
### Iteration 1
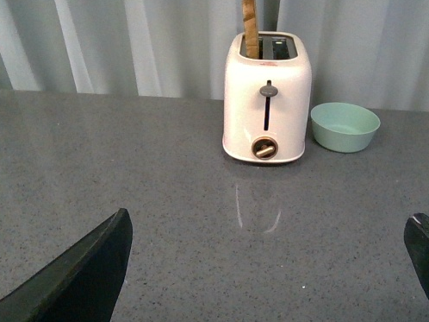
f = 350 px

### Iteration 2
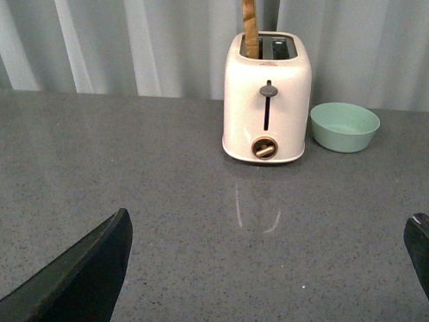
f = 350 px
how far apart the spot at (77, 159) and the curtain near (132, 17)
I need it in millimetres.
around 308 mm
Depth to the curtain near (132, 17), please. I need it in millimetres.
around 685 mm
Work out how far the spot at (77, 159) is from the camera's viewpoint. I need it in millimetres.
around 586 mm
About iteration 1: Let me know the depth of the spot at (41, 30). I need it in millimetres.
around 759 mm
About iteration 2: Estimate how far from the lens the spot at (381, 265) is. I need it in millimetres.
around 383 mm
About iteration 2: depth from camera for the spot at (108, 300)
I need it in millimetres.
around 89 mm
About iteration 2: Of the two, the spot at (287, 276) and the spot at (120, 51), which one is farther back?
the spot at (120, 51)
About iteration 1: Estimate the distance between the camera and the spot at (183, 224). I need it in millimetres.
around 447 mm
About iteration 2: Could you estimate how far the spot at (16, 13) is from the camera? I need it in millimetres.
around 726 mm
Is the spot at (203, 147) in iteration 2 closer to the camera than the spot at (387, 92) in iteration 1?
yep
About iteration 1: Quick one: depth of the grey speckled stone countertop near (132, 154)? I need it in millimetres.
around 592 mm
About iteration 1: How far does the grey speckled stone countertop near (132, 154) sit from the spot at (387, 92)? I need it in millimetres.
around 543 mm
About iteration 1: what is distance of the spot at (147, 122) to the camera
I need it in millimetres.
around 694 mm
